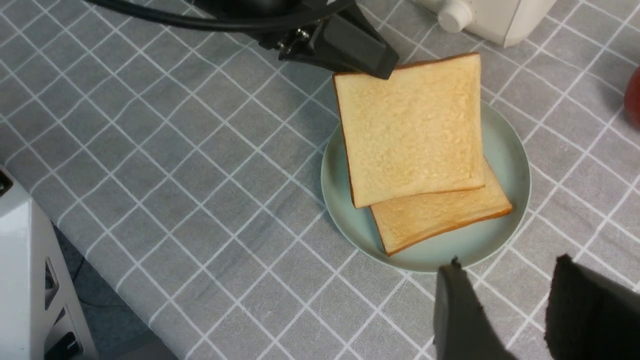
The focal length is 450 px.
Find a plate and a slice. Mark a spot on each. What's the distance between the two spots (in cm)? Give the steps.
Plate: pixel (470, 243), depth ≈ 39.9 cm
Slice: pixel (418, 216), depth ≈ 39.7 cm
Offset across the image ≈ 5.1 cm
Depth offset = 39.9 − 39.7 = 0.2 cm
Distance = √(offset across the image² + depth offset²) = √(5.1² + 0.2²) = 5.1 cm
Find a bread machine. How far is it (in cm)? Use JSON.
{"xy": [501, 20], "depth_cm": 41.6}
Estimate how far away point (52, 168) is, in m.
0.474
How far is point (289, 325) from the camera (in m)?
0.393
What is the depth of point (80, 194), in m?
0.460
